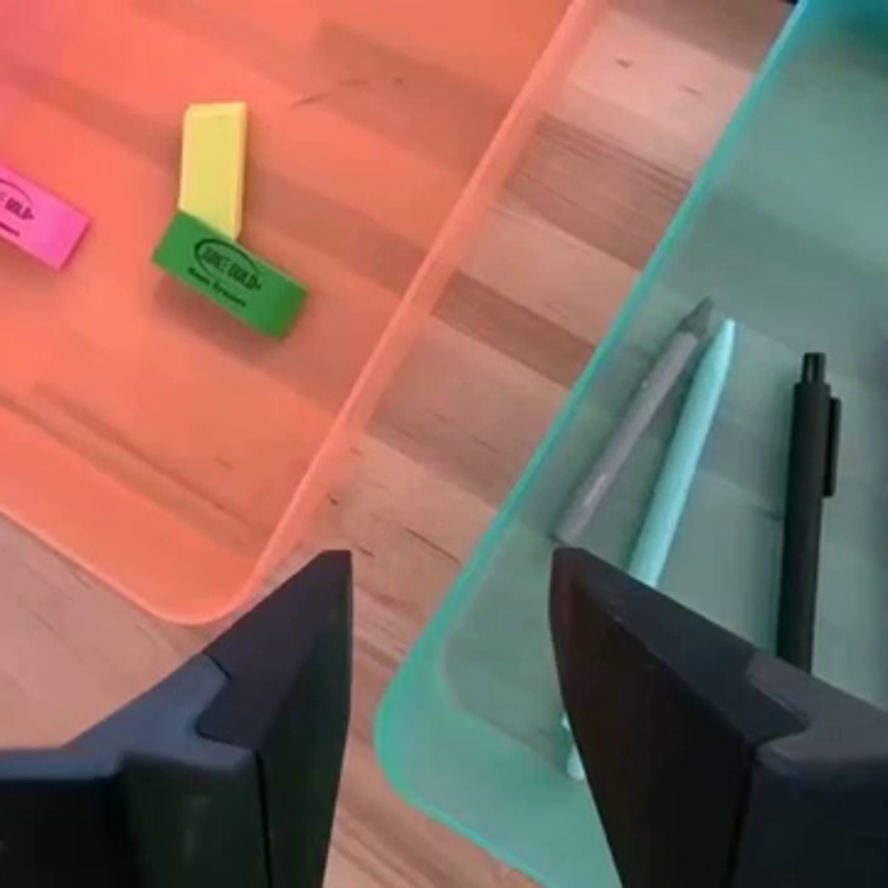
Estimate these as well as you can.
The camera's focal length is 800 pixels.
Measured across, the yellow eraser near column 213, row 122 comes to 0.8 inches.
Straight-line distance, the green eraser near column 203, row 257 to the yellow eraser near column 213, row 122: 1.9 inches.
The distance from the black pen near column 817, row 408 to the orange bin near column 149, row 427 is 8.4 inches.
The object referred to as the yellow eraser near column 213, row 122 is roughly 1.6 inches long.
